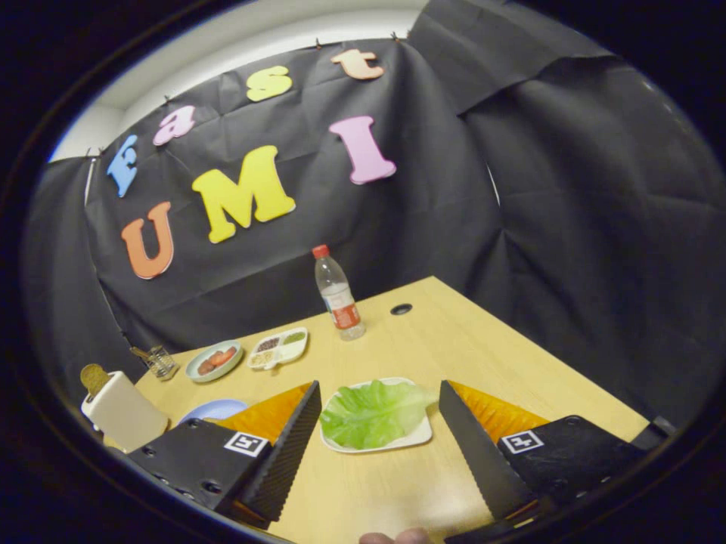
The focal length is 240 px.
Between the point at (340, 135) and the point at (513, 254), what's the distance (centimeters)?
91.4 cm
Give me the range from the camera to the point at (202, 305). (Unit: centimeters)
It's about 83.2 cm away.
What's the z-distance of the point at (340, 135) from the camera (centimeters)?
Somewhere near 80.3 cm.
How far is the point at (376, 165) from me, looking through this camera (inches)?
Roughly 33.4 in.
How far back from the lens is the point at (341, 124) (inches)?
It's roughly 31.1 in from the lens.
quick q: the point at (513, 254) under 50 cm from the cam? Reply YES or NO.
NO
